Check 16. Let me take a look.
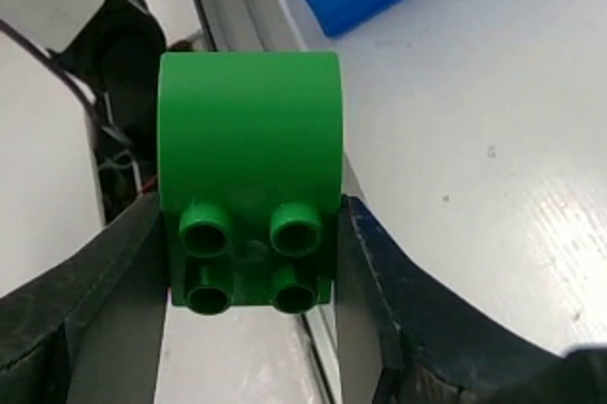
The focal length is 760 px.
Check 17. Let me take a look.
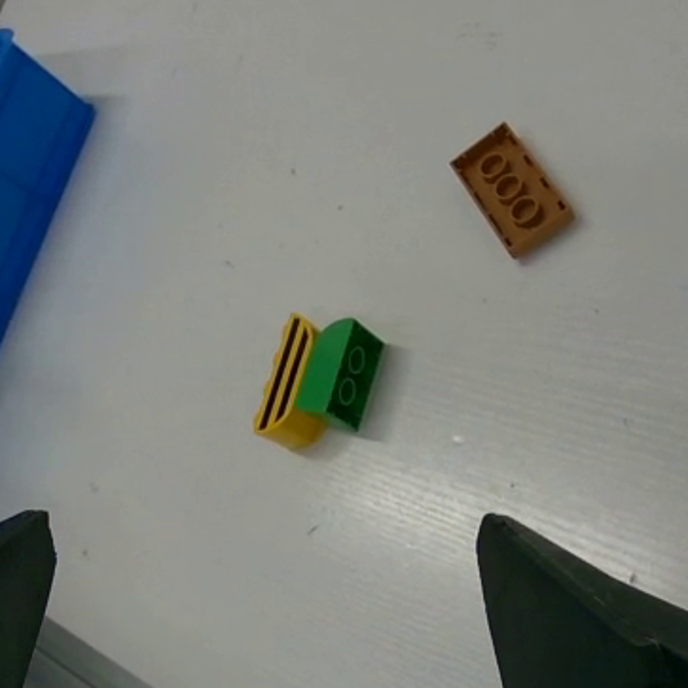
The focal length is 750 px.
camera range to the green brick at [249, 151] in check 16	13 centimetres.
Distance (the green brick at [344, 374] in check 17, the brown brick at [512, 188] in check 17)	12 centimetres.
